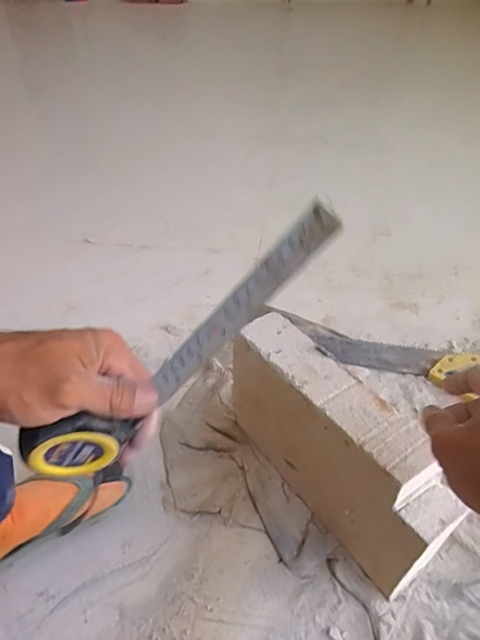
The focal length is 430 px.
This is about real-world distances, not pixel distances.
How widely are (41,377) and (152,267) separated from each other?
2.596ft

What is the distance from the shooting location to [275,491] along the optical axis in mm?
613

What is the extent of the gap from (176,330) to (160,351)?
55mm

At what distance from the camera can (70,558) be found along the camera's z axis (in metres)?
0.56

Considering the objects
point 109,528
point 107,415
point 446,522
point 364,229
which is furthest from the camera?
point 364,229

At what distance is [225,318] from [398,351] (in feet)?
2.04

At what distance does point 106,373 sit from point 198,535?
0.38m

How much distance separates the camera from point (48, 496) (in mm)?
533

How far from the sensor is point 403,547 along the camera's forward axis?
1.487ft

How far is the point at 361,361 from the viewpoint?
31.72 inches

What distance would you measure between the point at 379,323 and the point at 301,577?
51.9 centimetres

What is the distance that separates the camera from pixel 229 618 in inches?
20.17

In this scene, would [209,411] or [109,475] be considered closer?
[109,475]

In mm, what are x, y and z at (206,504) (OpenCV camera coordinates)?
(-46, 257, 604)

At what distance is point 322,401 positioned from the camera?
500mm

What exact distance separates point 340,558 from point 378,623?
76mm

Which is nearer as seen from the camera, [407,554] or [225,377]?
[407,554]

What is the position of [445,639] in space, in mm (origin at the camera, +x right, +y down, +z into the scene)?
(233, 362, 491)

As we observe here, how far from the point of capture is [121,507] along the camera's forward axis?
60.5cm

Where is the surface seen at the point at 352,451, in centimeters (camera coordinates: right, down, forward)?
(12.3, 14.4, 47.2)

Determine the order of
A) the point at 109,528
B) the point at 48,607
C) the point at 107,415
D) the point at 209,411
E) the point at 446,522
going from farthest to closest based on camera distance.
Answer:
the point at 209,411
the point at 109,528
the point at 48,607
the point at 446,522
the point at 107,415

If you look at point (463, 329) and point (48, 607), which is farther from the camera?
point (463, 329)

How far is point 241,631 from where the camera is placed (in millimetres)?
503
